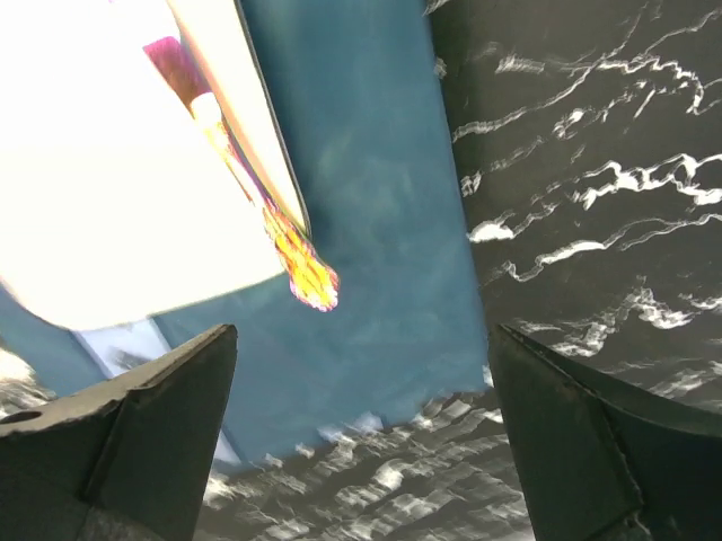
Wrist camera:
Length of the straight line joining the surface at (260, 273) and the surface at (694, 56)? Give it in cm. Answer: 28.3 cm
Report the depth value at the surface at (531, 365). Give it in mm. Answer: 110 mm
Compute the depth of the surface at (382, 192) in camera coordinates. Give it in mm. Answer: 263 mm
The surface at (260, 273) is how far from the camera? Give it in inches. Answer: 9.6 in
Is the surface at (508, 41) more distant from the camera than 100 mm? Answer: Yes
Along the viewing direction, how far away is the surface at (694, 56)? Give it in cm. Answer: 25.8 cm
